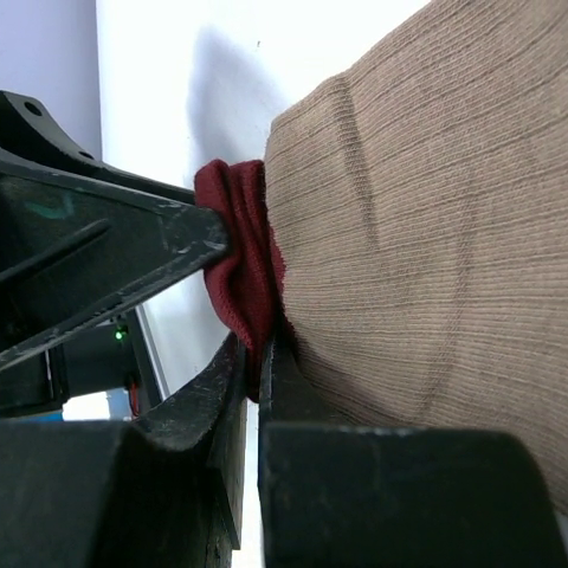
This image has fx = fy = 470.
Left of the end effector or right of it, where's the tan fabric at column 457, row 182?
A. left
B. right
Answer: B.
